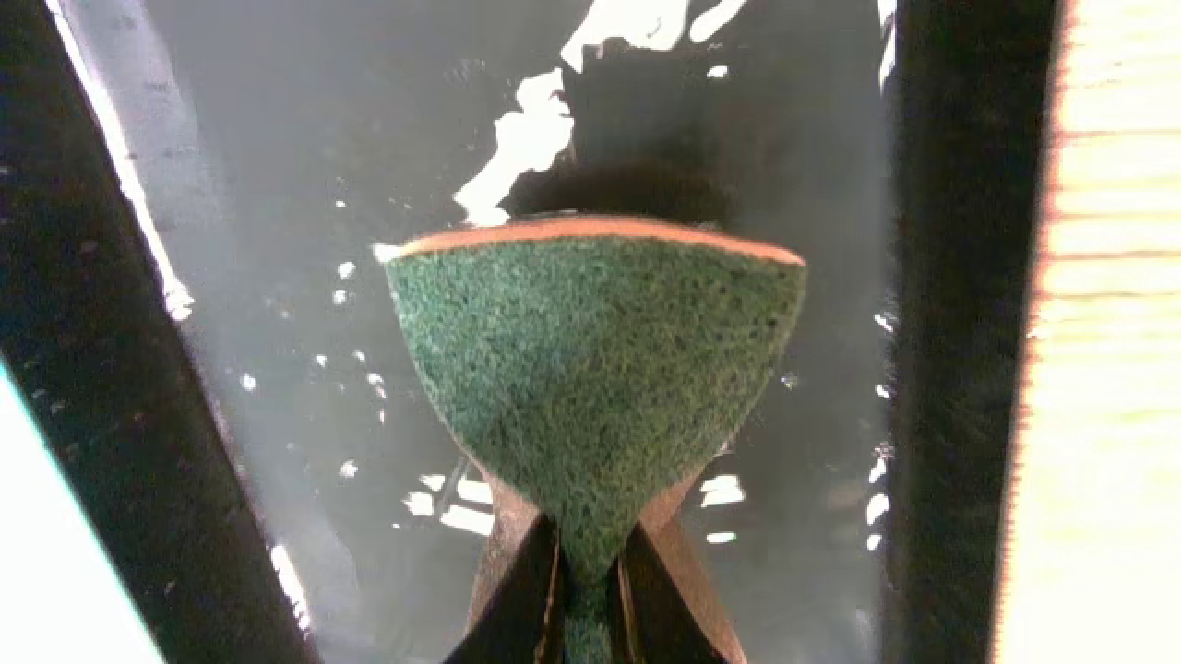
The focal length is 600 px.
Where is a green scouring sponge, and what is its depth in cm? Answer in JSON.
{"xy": [596, 325], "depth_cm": 7.4}
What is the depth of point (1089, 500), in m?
0.155
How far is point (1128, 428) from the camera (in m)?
0.147
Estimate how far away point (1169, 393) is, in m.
0.143
